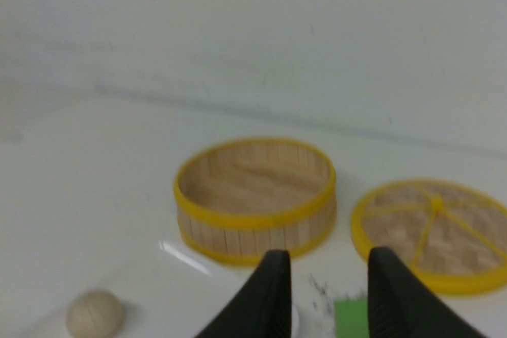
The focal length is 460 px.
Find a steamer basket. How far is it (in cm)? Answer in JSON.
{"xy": [253, 186], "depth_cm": 67.6}
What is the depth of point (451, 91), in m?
0.790
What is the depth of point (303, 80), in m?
0.887
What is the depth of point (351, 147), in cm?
85.2
